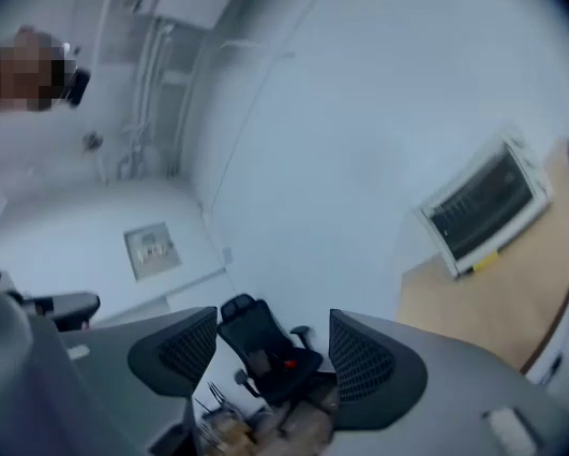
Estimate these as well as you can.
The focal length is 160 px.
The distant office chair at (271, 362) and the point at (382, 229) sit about 132.0 cm from each other.
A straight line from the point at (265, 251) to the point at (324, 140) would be 89.8 cm long.
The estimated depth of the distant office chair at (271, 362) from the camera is 112.1 cm.
